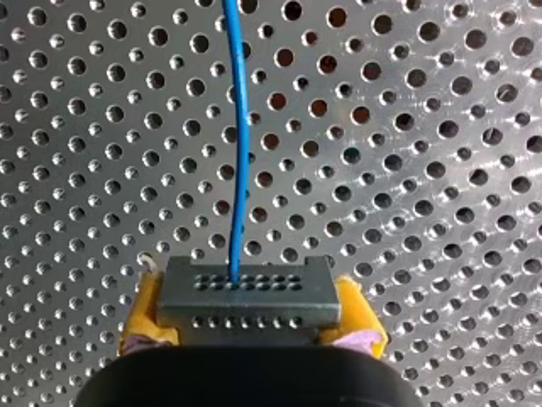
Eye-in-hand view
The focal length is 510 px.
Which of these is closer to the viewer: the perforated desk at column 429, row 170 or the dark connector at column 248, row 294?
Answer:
dark connector
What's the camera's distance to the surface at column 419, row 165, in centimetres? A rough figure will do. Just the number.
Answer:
25
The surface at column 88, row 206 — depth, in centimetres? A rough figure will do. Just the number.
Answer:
28
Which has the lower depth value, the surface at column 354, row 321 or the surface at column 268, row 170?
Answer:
surface at column 354, row 321
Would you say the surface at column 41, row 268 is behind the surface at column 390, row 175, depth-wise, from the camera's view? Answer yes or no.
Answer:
yes
